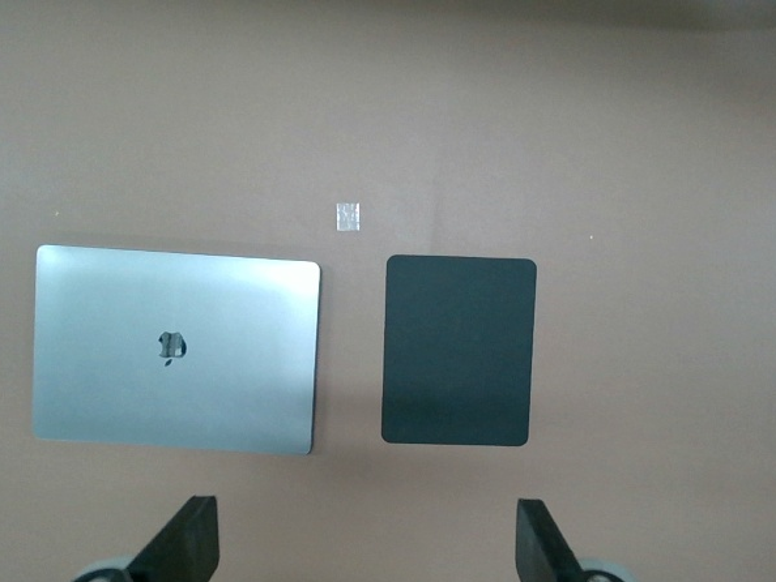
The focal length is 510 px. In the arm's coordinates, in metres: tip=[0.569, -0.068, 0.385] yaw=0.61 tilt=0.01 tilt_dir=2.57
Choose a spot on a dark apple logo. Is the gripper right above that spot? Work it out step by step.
Dark apple logo: pixel (174, 346)
Going straight down, the gripper lands at: (392, 346)
Gap right in the image ≈ -0.234 m
Gap up in the image ≈ 0.005 m
Image right, in the arm's axes = (cos(yaw), sin(yaw)) = (cos(0.61), sin(0.61)) = (0.820, 0.573)
Image up, in the arm's axes = (-sin(yaw), cos(yaw)) = (-0.573, 0.820)
Move = gap right × image right + gap up × image up = -0.234 × (0.820, 0.573) + 0.005 × (-0.573, 0.820) = (-0.195, -0.130) m
New position = tip + move = (0.569, -0.068) + (-0.195, -0.130) = (0.374, -0.198) m
Length of the move = √((-0.195)² + (-0.130)²) = 0.234 m
Lined up (within 0.02 m)? 0.234 ≥ 0.02, so no
